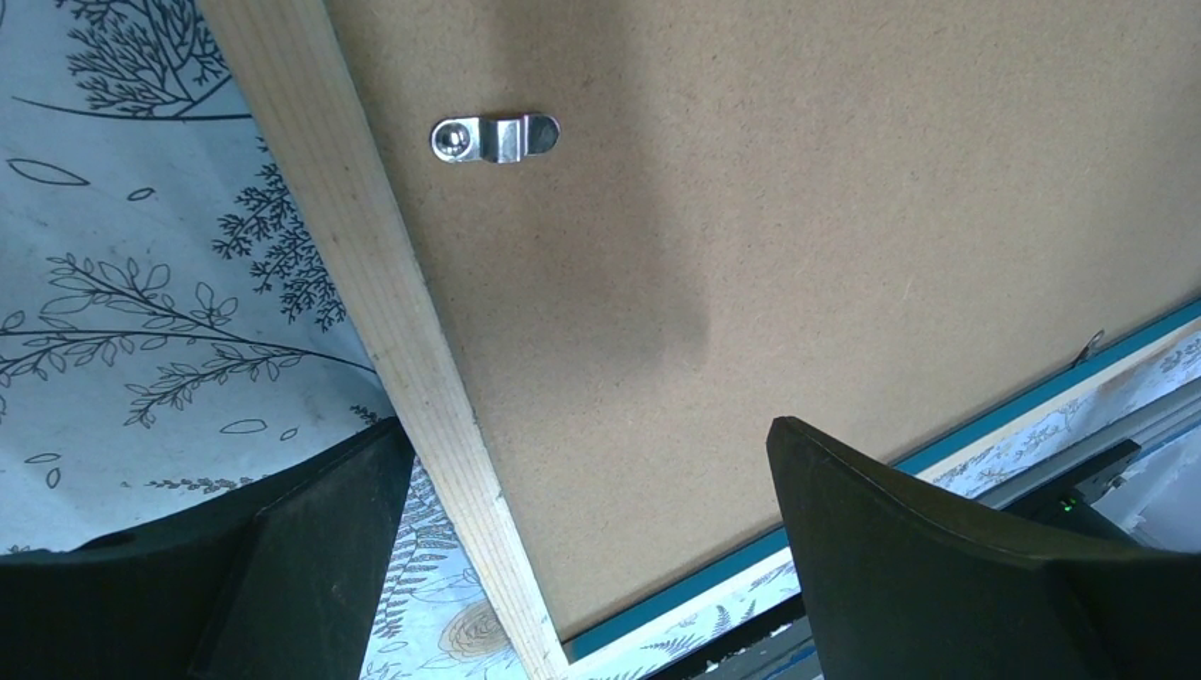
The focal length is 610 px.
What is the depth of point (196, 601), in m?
0.07
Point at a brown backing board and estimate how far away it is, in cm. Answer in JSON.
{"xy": [857, 199], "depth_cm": 16.3}
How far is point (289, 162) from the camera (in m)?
0.09
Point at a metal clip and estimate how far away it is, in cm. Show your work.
Pixel: (497, 140)
Edges: (431, 143), (558, 136)
Apparent span = √((558 − 431)² + (143 − 136)²) = 127 px
Real span ≈ 2.4 cm
Depth = focal length × real span ÷ apparent span = 610 × 2.4 ÷ 127 = 11.5 cm
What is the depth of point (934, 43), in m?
0.14
